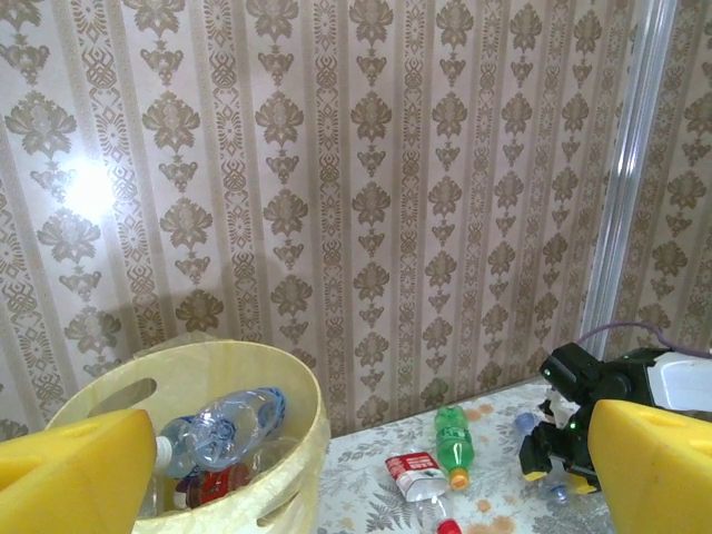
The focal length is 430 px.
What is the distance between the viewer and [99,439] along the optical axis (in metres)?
0.08

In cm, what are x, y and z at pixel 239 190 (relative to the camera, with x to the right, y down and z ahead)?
(-17.1, -10.9, 61.6)

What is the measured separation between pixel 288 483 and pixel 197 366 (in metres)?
0.24

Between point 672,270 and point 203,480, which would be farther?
point 672,270

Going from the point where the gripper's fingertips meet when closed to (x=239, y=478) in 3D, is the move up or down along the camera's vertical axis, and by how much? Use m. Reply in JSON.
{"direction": "down", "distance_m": 0.180}

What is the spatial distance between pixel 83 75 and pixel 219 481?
1.587 feet

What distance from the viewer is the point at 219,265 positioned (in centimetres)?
63.9

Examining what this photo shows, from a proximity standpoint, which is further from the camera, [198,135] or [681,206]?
[681,206]

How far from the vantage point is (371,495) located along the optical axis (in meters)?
0.68

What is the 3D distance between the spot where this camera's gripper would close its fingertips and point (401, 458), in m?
0.67

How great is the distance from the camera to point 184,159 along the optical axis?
0.57 meters

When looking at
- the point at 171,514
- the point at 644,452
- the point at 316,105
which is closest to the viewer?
the point at 644,452

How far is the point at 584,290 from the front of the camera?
3.236ft

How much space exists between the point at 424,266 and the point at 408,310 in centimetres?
8.8

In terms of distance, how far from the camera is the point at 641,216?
88.3cm

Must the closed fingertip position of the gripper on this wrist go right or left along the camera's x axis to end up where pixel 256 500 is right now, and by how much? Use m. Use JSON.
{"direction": "left", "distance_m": 0.084}

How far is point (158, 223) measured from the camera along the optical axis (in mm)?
587

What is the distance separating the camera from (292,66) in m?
0.59

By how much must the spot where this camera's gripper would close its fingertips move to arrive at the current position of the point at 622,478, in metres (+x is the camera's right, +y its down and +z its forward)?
(0.049, 0.006, -0.011)

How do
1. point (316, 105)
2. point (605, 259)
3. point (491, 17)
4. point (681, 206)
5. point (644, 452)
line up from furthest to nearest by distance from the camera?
1. point (605, 259)
2. point (681, 206)
3. point (491, 17)
4. point (316, 105)
5. point (644, 452)

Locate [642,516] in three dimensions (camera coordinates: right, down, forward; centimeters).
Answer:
(5.1, 4.5, 7.7)

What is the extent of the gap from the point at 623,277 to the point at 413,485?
2.148ft

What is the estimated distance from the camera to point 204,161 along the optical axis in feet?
1.92

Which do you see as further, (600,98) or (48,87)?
(600,98)

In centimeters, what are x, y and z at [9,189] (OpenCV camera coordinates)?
(-41.7, -9.3, 51.0)

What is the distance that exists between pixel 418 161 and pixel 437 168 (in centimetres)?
4.0

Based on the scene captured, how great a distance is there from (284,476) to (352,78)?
1.724 feet
